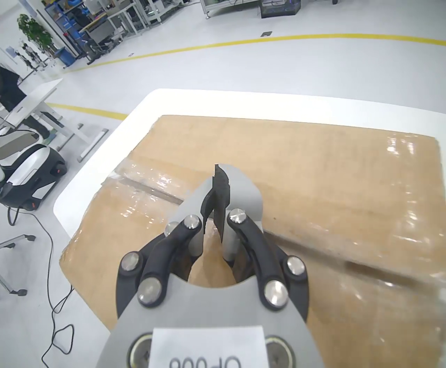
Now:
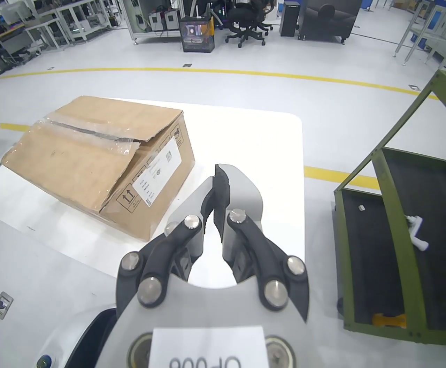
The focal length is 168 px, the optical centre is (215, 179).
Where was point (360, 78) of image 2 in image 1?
out of view
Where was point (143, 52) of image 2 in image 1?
[216, 26]
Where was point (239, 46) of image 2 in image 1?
[333, 2]
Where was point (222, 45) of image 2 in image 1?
[310, 3]
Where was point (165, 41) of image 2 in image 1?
[240, 9]
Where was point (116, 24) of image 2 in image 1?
[188, 0]
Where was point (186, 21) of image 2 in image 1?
out of view
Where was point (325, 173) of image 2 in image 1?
out of view
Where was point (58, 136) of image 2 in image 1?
[120, 182]
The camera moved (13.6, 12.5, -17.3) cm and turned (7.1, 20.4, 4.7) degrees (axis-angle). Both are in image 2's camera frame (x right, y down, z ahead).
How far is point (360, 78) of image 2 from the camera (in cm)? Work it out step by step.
Same point in image 1: out of view, so can't triangulate
Depth by eye ~ 187.3 cm
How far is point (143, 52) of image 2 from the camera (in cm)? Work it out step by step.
Same point in image 1: (216, 26)
Lens distortion: too large to triangulate
Depth by eye ~ 273.8 cm
